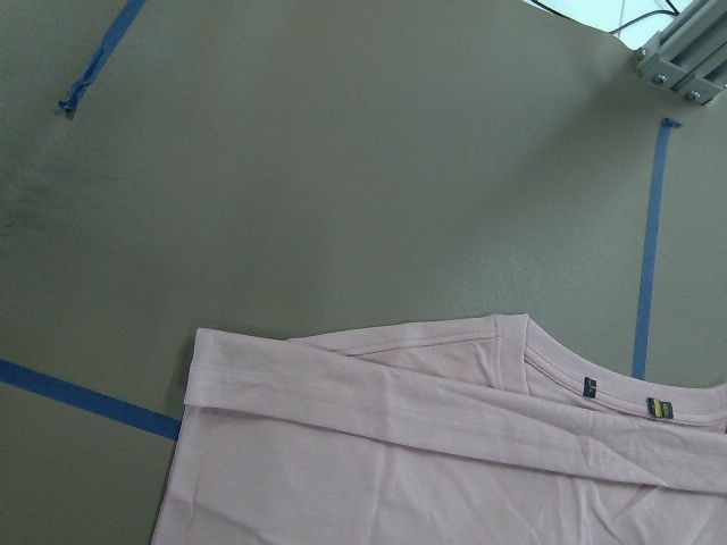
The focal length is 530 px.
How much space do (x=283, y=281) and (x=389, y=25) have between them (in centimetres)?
21.9

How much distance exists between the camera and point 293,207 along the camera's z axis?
0.330 m

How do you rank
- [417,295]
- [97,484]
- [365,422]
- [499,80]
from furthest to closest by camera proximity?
[499,80] > [417,295] > [365,422] > [97,484]

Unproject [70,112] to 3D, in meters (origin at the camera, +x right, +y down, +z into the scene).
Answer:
(-0.176, -0.098, 0.316)

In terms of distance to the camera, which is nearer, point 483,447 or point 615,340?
point 483,447

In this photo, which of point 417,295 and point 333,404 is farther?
point 417,295

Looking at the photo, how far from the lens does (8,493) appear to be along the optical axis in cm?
24.7

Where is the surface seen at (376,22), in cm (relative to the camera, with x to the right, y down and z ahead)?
(0.9, -19.0, 39.5)

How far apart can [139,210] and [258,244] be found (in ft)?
0.232

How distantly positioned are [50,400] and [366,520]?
173 millimetres

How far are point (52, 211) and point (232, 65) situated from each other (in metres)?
0.148

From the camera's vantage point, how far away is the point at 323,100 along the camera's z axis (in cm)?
36.1

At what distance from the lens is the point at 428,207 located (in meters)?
0.353

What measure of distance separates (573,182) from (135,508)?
348 millimetres

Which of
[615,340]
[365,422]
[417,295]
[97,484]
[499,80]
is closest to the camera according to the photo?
[97,484]

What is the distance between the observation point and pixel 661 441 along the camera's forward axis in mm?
338

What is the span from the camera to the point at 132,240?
30.0 cm

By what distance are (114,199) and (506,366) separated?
255mm

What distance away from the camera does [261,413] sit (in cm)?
28.4

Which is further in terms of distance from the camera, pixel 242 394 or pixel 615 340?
pixel 615 340

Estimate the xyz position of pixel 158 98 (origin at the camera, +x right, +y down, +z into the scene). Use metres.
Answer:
(-0.130, -0.112, 0.333)

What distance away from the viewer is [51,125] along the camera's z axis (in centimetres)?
31.1

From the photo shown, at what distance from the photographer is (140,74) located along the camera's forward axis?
0.335 meters
